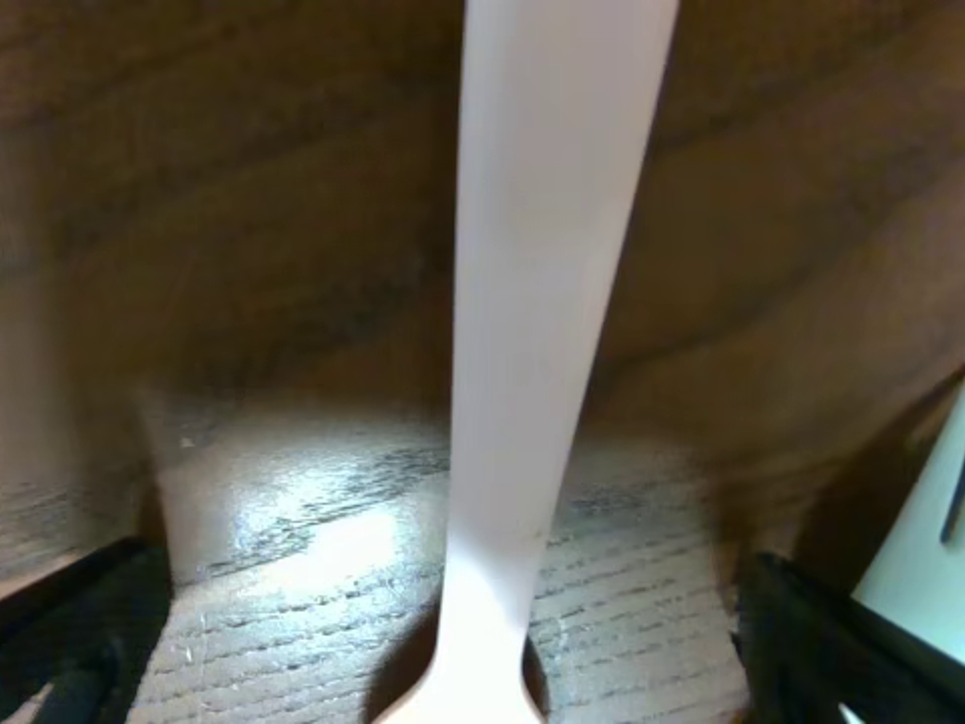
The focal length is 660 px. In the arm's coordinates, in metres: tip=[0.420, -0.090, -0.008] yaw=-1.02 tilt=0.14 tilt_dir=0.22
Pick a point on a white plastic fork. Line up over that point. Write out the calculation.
White plastic fork: pixel (959, 572)
Going straight down, the gripper lands at: (444, 588)
Error right in the image ≈ 0.069 m
Error up in the image ≈ 0.008 m
Image right, in the arm's axes = (cos(yaw), sin(yaw)) = (cos(-1.02), sin(-1.02)) = (0.523, -0.852)
Image up, in the arm's axes = (-sin(yaw), cos(yaw)) = (0.852, 0.523)
Move = error right × image right + error up × image up = 0.069 × (0.523, -0.852) + 0.008 × (0.852, 0.523) = (0.043, -0.055) m
Target = tip + move = (0.420, -0.090) + (0.043, -0.055) = (0.463, -0.145) m
Length of the move = √(0.043² + (-0.055)²) = 0.070 m
Lined up before moving (within 0.02 m)? 0.070 ≥ 0.02, so no
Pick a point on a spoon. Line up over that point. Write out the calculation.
Spoon: pixel (565, 57)
Going straight down, the gripper lands at: (444, 588)
Error right in the image ≈ 0.013 m
Error up in the image ≈ 0.072 m
Image right, in the arm's axes = (cos(yaw), sin(yaw)) = (cos(-1.02), sin(-1.02)) = (0.523, -0.852)
Image up, in the arm's axes = (-sin(yaw), cos(yaw)) = (0.852, 0.523)
Move = error right × image right + error up × image up = 0.013 × (0.523, -0.852) + 0.072 × (0.852, 0.523) = (0.068, 0.027) m
Target = tip + move = (0.420, -0.090) + (0.068, 0.027) = (0.488, -0.063) m
Length of the move = √(0.068² + 0.027²) = 0.073 m
Lined up before moving (within 0.02 m)? 0.073 ≥ 0.02, so no
